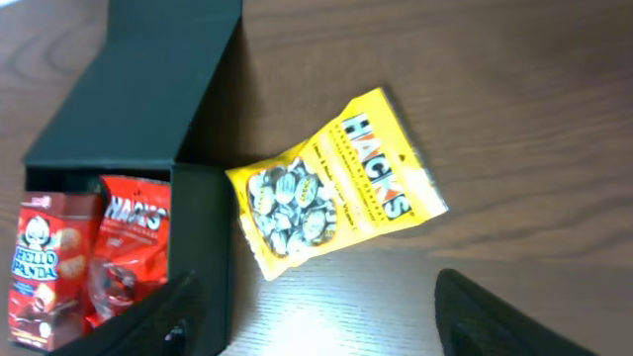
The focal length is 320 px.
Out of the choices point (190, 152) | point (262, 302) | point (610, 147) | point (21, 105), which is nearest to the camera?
point (610, 147)

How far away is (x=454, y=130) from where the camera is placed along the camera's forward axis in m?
0.256

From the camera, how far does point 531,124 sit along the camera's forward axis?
23.7cm

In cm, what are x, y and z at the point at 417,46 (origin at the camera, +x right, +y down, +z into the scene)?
(8.8, -10.9, 26.9)

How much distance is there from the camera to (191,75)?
0.999ft

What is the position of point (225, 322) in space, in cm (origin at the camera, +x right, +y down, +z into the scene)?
(-8.7, 14.5, 31.5)

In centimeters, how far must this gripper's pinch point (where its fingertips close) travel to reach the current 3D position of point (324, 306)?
20.9

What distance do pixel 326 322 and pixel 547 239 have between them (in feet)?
0.614

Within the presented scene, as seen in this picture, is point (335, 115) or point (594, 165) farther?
point (335, 115)

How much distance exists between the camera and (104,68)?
367mm

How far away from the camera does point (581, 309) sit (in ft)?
0.724

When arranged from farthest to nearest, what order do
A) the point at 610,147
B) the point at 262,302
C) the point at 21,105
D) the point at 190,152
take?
the point at 21,105, the point at 190,152, the point at 262,302, the point at 610,147

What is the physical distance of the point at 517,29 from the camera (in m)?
0.243

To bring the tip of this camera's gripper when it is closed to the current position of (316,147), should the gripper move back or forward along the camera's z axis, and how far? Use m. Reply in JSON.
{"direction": "forward", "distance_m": 0.173}

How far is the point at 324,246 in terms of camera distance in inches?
10.63

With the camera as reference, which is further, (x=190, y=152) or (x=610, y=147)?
(x=190, y=152)

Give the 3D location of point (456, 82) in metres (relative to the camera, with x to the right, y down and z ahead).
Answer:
(0.115, -0.075, 0.257)

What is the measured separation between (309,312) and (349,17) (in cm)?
27.2

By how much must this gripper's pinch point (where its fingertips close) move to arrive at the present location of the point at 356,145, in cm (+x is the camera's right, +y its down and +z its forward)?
(3.5, -6.0, 16.6)

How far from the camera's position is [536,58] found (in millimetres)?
237

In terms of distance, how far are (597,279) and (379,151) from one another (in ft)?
0.569

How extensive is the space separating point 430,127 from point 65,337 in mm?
372

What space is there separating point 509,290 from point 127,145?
1.090 ft

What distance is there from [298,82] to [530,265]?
24.4cm

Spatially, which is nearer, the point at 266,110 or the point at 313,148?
the point at 313,148

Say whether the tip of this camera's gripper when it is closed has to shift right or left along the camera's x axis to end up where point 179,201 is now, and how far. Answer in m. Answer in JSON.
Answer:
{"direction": "left", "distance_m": 0.108}

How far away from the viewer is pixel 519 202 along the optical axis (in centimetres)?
23.7
